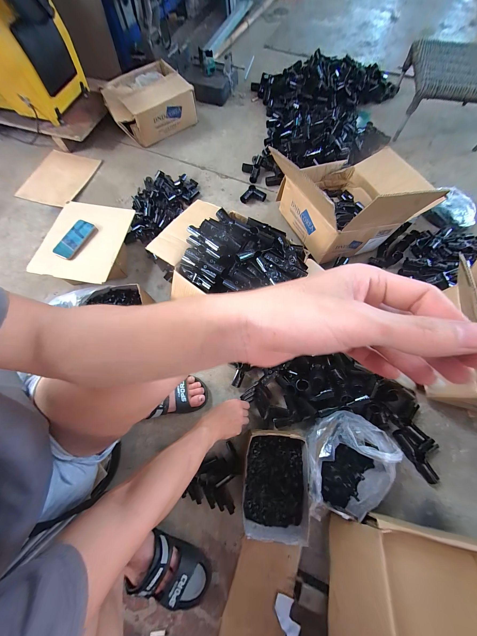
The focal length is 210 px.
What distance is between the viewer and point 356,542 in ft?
1.648

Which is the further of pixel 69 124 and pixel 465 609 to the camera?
pixel 69 124

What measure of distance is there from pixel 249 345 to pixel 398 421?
0.698 meters

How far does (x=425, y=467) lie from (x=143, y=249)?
1122mm

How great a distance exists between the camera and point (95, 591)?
0.662 feet

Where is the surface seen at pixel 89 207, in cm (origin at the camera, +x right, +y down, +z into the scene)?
(-54.6, -40.6, 78.1)

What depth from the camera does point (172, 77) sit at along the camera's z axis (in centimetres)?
101.3

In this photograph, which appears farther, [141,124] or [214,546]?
[141,124]

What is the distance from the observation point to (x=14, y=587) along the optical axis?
6.86 inches

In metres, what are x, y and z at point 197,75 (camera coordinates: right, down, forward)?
(-0.233, -1.391, 1.221)

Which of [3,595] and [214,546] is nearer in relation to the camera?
[3,595]

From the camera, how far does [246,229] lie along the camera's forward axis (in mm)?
635

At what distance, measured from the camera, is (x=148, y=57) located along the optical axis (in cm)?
126.6

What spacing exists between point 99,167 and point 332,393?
4.311 ft

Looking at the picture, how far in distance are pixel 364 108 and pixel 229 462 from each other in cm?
180.0

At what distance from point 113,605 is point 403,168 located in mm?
1350

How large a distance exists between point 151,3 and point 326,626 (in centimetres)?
230.0

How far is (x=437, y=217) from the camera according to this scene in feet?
2.766

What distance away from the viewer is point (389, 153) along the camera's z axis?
31.18 inches

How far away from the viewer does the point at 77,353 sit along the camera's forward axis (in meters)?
0.200

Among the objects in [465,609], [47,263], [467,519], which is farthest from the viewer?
[47,263]

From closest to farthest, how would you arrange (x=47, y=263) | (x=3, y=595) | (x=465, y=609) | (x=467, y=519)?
(x=3, y=595) < (x=465, y=609) < (x=467, y=519) < (x=47, y=263)

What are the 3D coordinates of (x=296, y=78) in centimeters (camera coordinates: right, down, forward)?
(28.2, -117.7, 104.4)
